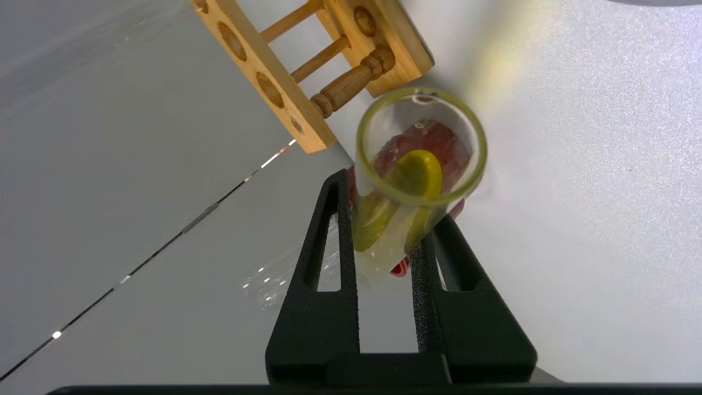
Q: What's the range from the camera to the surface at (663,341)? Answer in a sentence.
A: Seen from the camera, the surface at (663,341) lies at a depth of 228 mm.
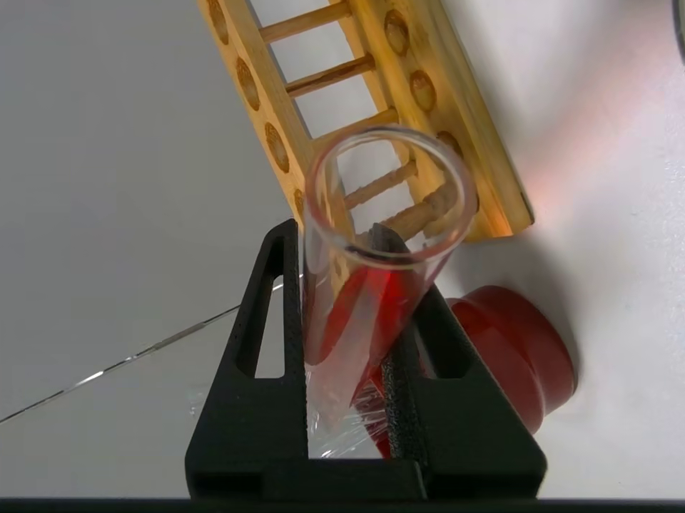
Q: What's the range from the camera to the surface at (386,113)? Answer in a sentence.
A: Seen from the camera, the surface at (386,113) lies at a depth of 238 mm.
